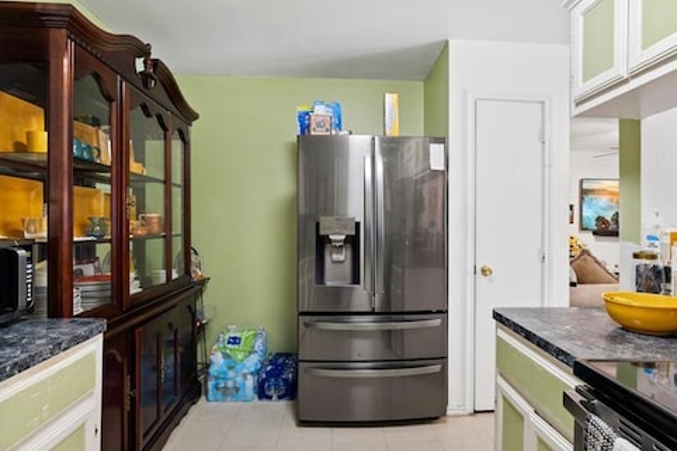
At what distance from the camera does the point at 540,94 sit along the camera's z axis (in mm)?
2666

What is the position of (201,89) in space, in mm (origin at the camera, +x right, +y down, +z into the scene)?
(-1121, -1128, 3408)

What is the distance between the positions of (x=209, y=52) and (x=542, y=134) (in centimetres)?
240

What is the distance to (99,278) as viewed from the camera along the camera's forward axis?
5.97ft

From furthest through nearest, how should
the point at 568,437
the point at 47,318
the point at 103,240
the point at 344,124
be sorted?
the point at 344,124
the point at 103,240
the point at 47,318
the point at 568,437

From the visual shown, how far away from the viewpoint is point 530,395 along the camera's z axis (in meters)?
1.32

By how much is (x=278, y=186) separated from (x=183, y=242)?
918mm

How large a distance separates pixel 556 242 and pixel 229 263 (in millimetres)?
2488

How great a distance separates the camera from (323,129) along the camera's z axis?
2.70 meters

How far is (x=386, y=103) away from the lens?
284 centimetres

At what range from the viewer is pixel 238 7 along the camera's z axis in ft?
7.65

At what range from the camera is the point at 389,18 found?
2.40 meters

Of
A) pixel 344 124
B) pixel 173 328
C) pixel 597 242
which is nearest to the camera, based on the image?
pixel 173 328

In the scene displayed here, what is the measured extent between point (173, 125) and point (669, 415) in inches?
105

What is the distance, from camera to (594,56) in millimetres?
1441

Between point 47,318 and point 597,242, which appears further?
point 597,242

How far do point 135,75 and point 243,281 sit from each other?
72.1 inches

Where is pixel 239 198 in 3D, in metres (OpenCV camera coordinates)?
(-0.81, -0.23, 3.42)

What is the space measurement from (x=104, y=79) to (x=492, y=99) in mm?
2215

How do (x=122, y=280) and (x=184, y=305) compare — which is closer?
(x=122, y=280)

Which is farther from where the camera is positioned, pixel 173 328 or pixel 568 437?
pixel 173 328

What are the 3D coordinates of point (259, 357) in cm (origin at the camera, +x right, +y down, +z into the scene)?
(-57, 96, 304)

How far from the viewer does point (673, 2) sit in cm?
109
